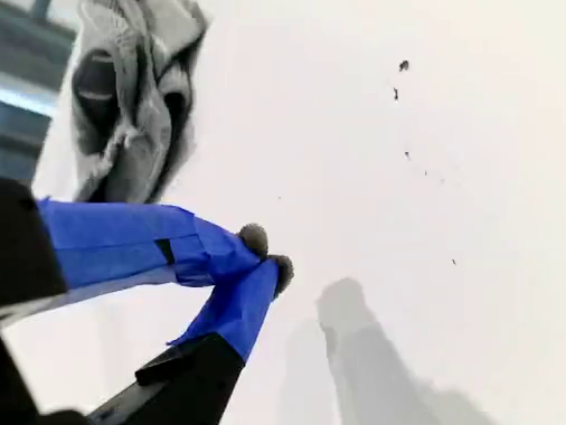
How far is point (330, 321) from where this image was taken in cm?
15.2

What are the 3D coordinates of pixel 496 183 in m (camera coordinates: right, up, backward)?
(0.050, 0.007, -0.116)

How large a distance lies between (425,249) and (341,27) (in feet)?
0.31

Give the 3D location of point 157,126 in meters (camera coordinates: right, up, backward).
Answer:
(-0.067, 0.046, -0.274)

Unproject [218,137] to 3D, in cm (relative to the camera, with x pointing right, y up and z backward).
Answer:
(-3.1, 3.6, -24.3)

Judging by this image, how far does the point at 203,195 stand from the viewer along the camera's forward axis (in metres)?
0.24

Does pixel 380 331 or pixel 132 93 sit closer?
pixel 380 331

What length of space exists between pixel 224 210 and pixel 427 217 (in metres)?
0.11

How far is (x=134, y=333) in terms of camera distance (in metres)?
0.27

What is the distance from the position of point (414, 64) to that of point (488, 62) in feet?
0.08

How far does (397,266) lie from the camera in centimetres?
13.5

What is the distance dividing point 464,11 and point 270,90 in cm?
9.5

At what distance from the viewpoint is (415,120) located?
14.1 centimetres

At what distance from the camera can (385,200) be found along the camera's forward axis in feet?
0.47

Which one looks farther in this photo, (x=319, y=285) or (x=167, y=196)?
(x=167, y=196)

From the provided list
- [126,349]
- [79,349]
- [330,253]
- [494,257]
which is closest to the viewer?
[494,257]

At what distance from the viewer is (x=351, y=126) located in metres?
0.16

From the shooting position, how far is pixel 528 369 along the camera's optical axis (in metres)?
0.10

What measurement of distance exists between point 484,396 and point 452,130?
65 millimetres

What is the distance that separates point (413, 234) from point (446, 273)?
0.051 feet

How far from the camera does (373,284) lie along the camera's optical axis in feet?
0.46

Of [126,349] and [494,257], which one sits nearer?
[494,257]

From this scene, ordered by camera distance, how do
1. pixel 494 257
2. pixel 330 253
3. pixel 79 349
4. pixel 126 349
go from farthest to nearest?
pixel 79 349 → pixel 126 349 → pixel 330 253 → pixel 494 257
